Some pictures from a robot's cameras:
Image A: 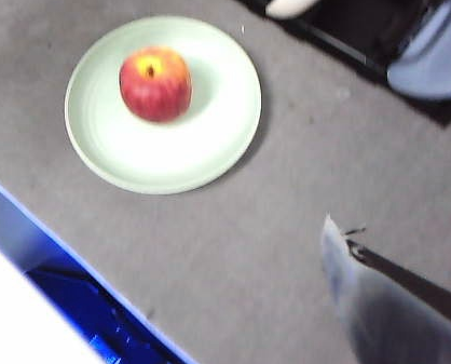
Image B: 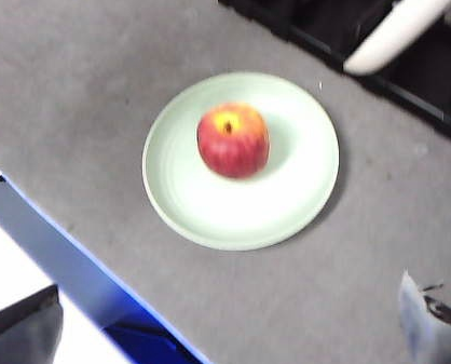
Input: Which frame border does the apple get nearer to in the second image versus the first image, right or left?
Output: right
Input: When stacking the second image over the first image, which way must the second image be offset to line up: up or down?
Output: up
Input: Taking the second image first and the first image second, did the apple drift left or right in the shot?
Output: left
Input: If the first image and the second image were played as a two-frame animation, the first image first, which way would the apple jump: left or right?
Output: right
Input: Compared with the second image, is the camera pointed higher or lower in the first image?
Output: lower
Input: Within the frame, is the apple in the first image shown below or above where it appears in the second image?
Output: above
